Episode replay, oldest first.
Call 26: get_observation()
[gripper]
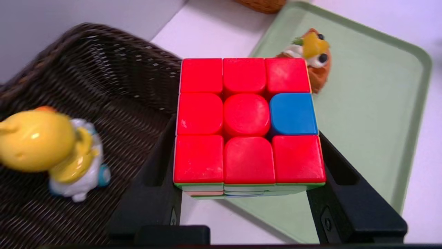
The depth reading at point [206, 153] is nine centimetres.
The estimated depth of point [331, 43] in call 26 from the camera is thirty-nine centimetres.
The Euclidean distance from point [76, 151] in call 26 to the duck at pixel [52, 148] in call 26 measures three centimetres.
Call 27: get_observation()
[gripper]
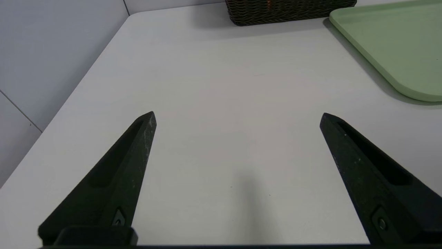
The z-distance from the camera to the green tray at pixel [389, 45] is thirty-three centimetres.
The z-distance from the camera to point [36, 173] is twenty-three centimetres.
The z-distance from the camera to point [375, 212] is eight centimetres.
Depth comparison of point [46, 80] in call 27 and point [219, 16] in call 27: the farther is point [219, 16] in call 27.
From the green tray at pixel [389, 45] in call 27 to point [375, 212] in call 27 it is thirty-six centimetres.
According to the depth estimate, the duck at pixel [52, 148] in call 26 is eighteen centimetres from the camera.
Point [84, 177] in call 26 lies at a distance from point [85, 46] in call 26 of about fifteen centimetres.
